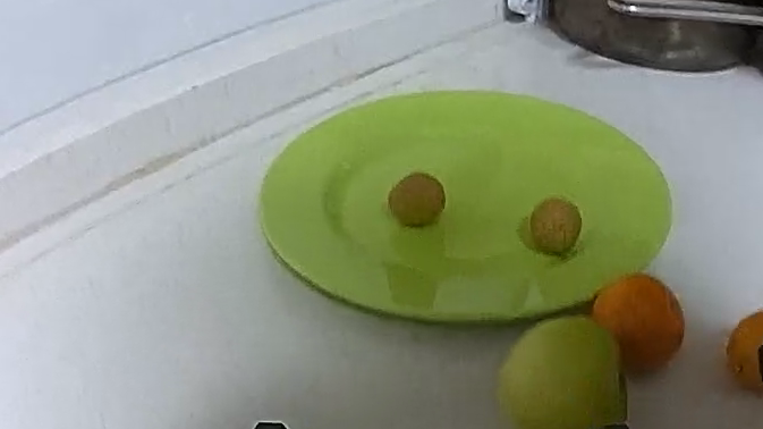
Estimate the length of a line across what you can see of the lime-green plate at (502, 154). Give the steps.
True span ≈ 21.6 cm
Edges: (261, 207), (670, 207)
Span in pixels = 670 - 261 = 409 px
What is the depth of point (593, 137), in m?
0.417
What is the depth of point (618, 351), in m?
0.247
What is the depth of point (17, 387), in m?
0.279
